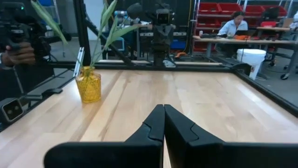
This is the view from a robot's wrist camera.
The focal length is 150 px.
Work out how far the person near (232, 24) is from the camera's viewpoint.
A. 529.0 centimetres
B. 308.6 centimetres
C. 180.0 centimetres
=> B
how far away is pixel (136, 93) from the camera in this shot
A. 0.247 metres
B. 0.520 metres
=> B
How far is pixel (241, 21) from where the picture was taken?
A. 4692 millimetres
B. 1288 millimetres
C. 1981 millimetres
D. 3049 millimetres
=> D
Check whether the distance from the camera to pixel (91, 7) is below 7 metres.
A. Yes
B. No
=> A
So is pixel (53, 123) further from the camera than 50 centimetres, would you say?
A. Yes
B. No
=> B
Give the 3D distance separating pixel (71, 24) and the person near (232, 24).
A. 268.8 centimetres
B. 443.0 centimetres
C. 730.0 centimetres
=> B
